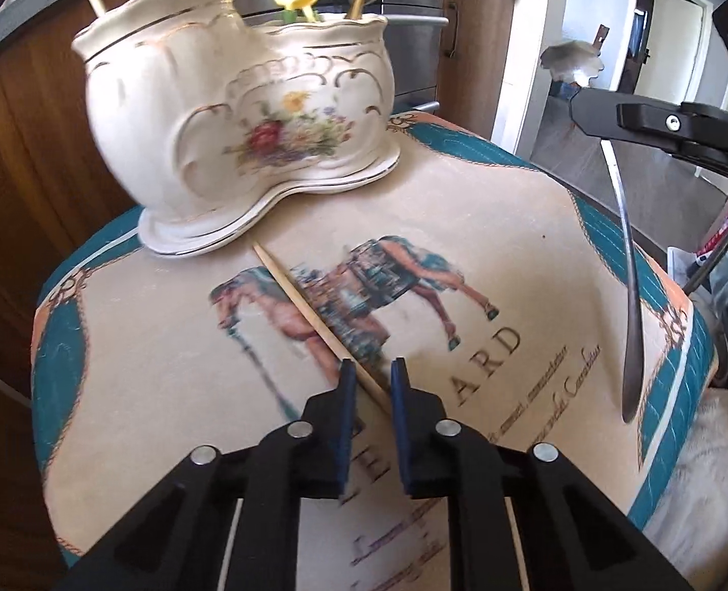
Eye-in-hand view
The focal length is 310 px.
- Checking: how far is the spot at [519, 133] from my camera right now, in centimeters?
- 94.5 centimeters
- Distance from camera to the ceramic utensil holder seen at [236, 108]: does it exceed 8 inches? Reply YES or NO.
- NO
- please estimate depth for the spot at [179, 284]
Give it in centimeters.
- 16.2 centimeters
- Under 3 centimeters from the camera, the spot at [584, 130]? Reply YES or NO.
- NO
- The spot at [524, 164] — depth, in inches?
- 9.4 inches
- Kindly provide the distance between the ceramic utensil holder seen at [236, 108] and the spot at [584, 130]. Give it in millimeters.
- 142 millimeters
